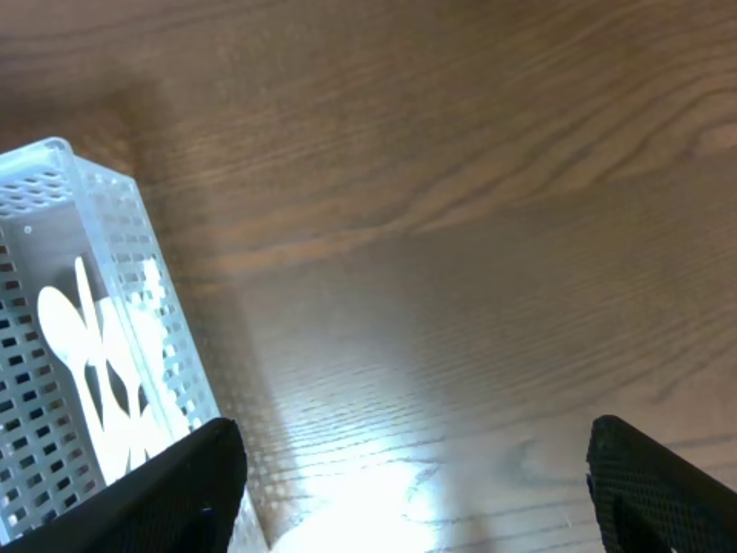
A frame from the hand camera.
**Question:** How far away from the viewer does the point at (71, 367) sit?
**Answer:** Around 39.0 cm.

**Question:** How much is the distance from the point at (447, 523) to the point at (571, 481)?
**Answer:** Around 10.4 cm.

**Question:** Give an estimate of the distance between the point at (295, 257) and the point at (680, 323).
**Answer:** Around 30.3 cm.

